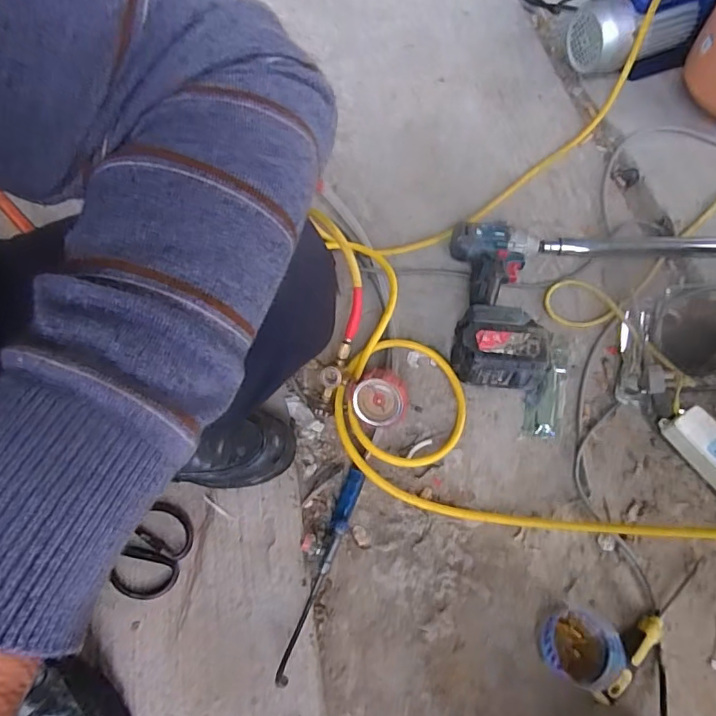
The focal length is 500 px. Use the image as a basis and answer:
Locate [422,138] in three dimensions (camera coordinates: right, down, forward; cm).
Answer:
(11.8, -40.5, 92.5)

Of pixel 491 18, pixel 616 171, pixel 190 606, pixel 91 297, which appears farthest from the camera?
pixel 491 18

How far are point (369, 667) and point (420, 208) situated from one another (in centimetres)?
67.5

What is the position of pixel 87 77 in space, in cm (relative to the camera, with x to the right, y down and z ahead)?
(-8.8, -9.1, 16.3)

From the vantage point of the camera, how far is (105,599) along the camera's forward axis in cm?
58.7

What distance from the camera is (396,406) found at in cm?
63.2

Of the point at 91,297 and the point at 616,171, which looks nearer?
the point at 91,297

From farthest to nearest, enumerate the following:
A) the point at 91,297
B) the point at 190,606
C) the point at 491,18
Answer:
the point at 491,18, the point at 190,606, the point at 91,297

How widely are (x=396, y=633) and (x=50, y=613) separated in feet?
1.793

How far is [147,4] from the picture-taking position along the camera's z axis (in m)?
0.166

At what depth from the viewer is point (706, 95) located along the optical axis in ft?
2.792

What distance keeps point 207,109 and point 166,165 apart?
0.081 feet

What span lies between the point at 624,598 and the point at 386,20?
115.5cm

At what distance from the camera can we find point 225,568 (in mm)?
602

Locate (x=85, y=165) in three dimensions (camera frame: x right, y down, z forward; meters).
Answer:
(-0.101, -0.071, 0.186)

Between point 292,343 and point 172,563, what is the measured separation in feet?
1.427

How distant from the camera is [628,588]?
0.595 m

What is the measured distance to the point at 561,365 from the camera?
2.335 ft

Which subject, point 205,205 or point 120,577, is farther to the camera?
point 120,577

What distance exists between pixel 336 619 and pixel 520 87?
97.7 centimetres

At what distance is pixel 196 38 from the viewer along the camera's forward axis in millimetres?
173

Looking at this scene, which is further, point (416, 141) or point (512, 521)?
point (416, 141)

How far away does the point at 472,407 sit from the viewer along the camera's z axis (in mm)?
695
